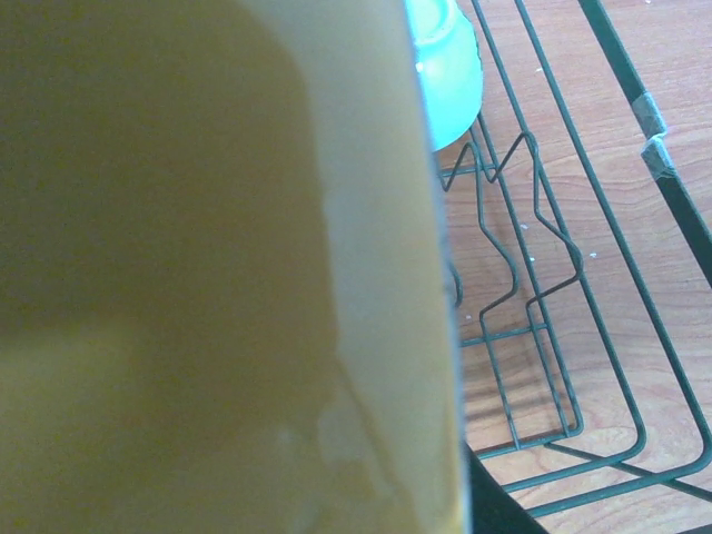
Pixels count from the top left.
Prompt: Distance from camera to the surface at column 442, row 127: does it exceed 600mm? Write 1 for yes and 0 for no.
Response: 0

Prompt: Distance from camera to the surface at column 634, row 22: does it exceed 200mm? Write 1 for yes and 0 for no.
Response: 1

Prompt: Distance from camera to the surface at column 619, row 17: does it exceed 200mm? Write 1 for yes and 0 for no.
Response: 1

Prompt: Distance from camera to the surface at column 605, row 247: does it exceed 670mm? Write 1 for yes and 0 for no.
Response: 0

Prompt: Distance from camera to the surface at column 590, row 217: does it exceed 130mm? Write 1 for yes and 0 for no.
Response: 1

Prompt: Distance from camera to the surface at column 590, row 258: does it exceed 100mm? Write 1 for yes and 0 for no.
Response: 1

Prompt: How far back from the lens is the surface at column 520, row 162?
Response: Estimated at 306mm.

